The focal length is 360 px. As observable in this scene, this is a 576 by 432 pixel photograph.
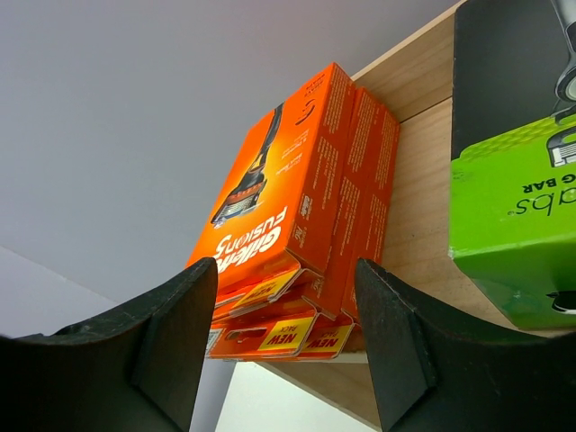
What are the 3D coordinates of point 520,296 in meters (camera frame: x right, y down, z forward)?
(0.077, 0.027, 0.115)

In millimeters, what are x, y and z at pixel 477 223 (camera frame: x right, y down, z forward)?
(61, 3, 113)

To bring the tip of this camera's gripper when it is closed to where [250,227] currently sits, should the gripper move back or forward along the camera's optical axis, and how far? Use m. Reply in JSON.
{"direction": "forward", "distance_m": 0.044}

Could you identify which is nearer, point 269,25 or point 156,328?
point 156,328

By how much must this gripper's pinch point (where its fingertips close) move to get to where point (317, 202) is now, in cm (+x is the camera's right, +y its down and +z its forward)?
(1.8, -2.5, 2.7)

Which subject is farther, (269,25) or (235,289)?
(269,25)

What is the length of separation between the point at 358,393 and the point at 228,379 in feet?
2.597

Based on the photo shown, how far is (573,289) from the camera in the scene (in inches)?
4.09

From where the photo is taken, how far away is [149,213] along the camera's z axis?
564 mm

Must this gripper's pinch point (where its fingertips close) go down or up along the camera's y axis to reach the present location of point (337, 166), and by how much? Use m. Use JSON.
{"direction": "up", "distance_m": 0.047}

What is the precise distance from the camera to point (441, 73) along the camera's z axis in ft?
0.816

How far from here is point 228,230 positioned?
21.3 cm

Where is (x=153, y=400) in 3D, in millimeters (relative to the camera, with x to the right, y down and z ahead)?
(-31, 44, 82)

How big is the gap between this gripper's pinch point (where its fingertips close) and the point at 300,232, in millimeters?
17

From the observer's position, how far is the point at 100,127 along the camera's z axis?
45.0 centimetres

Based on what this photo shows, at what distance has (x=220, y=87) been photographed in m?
0.380

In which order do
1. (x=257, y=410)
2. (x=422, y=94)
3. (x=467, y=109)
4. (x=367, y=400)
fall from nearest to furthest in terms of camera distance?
(x=467, y=109) → (x=422, y=94) → (x=367, y=400) → (x=257, y=410)

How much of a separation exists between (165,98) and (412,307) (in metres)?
0.389

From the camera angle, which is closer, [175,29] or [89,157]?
[175,29]

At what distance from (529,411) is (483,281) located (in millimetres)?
77

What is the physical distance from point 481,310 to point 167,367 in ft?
0.424

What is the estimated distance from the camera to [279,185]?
196 mm

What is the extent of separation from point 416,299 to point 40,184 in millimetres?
640

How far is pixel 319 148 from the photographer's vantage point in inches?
7.81

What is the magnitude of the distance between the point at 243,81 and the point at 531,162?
0.312m

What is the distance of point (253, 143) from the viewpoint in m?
0.285

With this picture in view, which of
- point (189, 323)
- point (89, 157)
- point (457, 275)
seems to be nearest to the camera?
point (189, 323)
